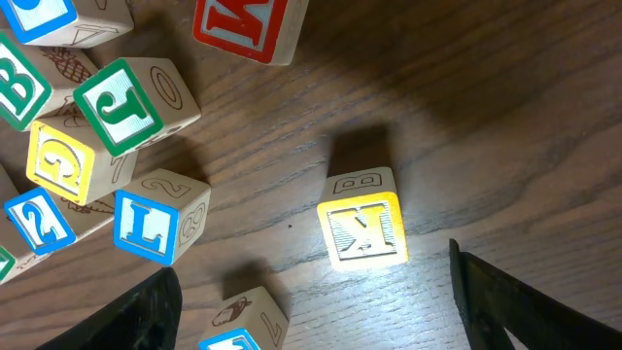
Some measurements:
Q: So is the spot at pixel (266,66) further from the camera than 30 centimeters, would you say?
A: no
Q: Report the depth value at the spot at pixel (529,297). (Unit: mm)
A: Estimated at 66 millimeters.
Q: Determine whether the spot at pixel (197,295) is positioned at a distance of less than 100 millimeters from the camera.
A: no
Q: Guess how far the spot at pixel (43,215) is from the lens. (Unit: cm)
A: Roughly 14.5 centimeters from the viewpoint.
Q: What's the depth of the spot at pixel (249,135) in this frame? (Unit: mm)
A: About 147 millimeters.
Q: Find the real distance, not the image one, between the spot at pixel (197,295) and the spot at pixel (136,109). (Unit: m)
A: Close to 0.115 meters.
